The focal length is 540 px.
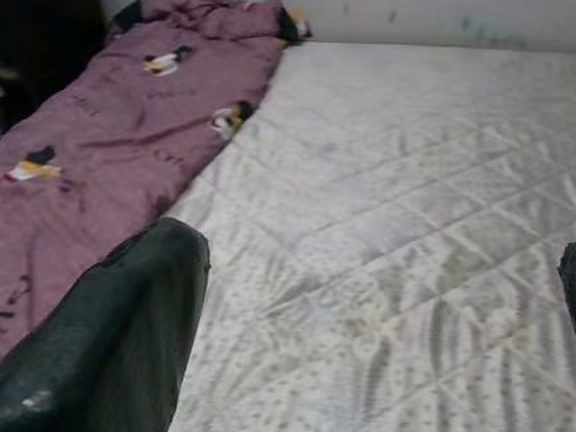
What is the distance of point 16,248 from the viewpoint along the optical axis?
74.6 cm

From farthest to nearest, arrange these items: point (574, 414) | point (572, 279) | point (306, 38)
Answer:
point (306, 38), point (574, 414), point (572, 279)

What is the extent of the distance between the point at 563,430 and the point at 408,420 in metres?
0.141

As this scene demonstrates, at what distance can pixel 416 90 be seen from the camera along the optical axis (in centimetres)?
112.8

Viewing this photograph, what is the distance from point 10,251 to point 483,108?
2.754ft

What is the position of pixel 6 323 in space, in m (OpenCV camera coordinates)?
(-0.301, 0.116, 0.611)

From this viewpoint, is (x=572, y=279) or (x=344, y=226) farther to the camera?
(x=344, y=226)

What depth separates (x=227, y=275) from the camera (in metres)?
0.689

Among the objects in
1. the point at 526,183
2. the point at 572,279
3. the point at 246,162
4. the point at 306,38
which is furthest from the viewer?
the point at 306,38

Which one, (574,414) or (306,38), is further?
(306,38)

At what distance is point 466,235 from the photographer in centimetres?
71.3

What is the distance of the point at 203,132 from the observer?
96.8 centimetres

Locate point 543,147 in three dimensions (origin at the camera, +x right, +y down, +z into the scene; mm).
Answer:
(440, -119, 897)

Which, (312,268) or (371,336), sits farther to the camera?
(312,268)

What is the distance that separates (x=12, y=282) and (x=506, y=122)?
83.4cm

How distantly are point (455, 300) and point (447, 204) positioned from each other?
0.657 ft

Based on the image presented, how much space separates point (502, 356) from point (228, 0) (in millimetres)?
1181

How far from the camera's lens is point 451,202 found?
0.781 meters

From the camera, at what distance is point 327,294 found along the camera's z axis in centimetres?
64.5

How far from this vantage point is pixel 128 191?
812mm

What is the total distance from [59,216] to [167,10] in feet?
2.639

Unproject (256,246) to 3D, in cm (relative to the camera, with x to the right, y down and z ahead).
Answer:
(-4.1, 4.0, 73.3)

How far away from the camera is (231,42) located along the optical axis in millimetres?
1313
